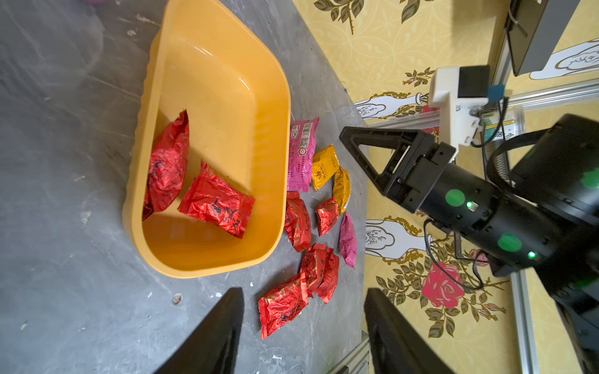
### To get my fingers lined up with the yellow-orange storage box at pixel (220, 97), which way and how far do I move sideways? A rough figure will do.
4 in left.

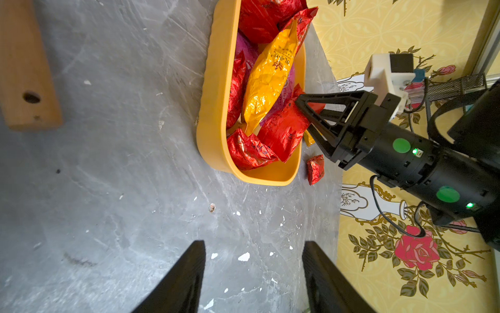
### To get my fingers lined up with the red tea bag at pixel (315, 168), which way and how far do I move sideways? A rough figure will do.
6 in right.

